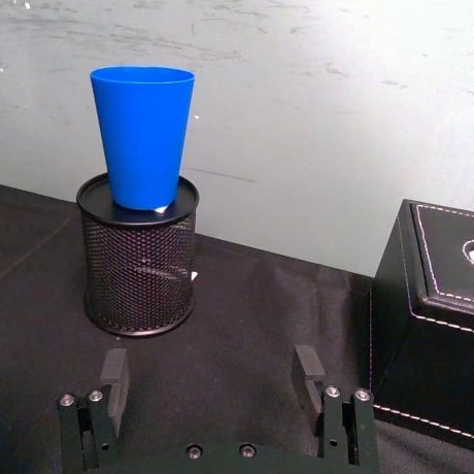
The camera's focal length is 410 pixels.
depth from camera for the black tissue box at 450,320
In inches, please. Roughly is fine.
Maybe 8 in.
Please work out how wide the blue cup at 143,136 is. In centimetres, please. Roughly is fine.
Close to 5 cm.
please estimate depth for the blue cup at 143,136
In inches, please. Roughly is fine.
Looks like 9 in.
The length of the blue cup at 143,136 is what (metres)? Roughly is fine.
Looks like 0.10 m.
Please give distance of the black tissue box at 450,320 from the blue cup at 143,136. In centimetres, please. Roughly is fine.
It's about 19 cm.
